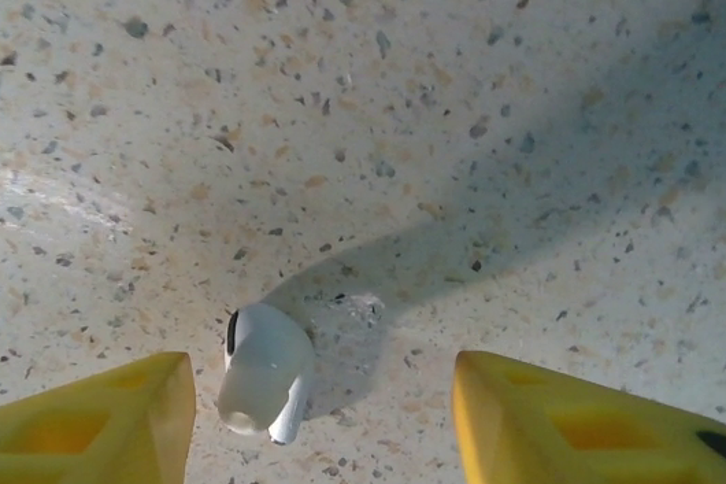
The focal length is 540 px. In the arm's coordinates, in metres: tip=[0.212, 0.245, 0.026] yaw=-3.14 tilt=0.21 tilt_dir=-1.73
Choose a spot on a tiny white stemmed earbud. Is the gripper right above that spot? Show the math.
Tiny white stemmed earbud: at (269, 350)
Where the gripper would land: (320, 331)
Error right in the image ≈ -0.010 m
Error up in the image ≈ 0.001 m
Image right, in the arm's axes = (cos(yaw), sin(yaw)) = (cos(-3.14), sin(-3.14)) = (-1.000, -0.002)
Image up, in the arm's axes = (-sin(yaw), cos(yaw)) = (0.002, -1.000)
Move = error right × image right + error up × image up = -0.010 × (-1.000, -0.002) + 0.001 × (0.002, -1.000) = (0.010, -0.001) m
Target = tip + move = (0.212, 0.245) + (0.010, -0.001) = (0.222, 0.244) m
Length of the move = √(0.010² + (-0.001)²) = 0.010 m
Lined up (within 0.02 m)? 0.010 < 0.02, so yes
